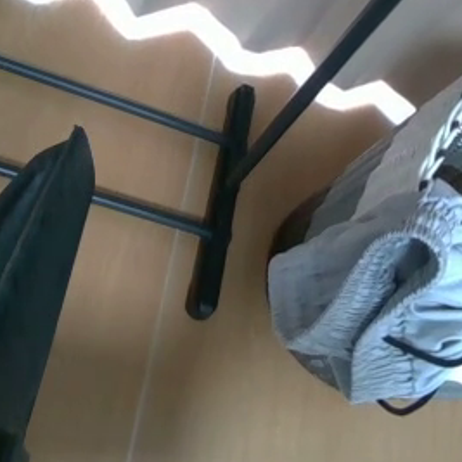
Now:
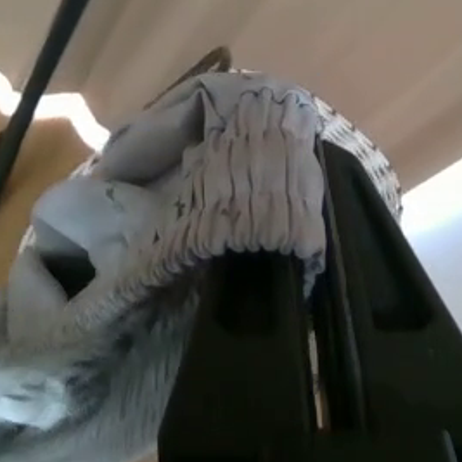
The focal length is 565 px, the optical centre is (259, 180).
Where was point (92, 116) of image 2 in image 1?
[305, 68]
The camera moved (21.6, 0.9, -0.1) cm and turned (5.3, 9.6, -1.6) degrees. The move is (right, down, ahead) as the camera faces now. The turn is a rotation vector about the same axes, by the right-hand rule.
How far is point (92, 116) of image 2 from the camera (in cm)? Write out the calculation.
Match in image 1: (305, 68)
Lens distortion: small
Without the rotation = (305, 68) rotated by (-5.3, -9.6, 1.6) degrees = (212, 122)
Parallax in x = 212 - 92 = 120 px
Pixels from centre = 212 - 259 = -47 px
Depth = (focal length · move right - pixels from centre · move ahead) / parallax = (565 · 21.6 - (-47) · (-0.1)) / 120 = (12204 - 4.7) / 120 = 12199.3 / 120 = 101.7 cm
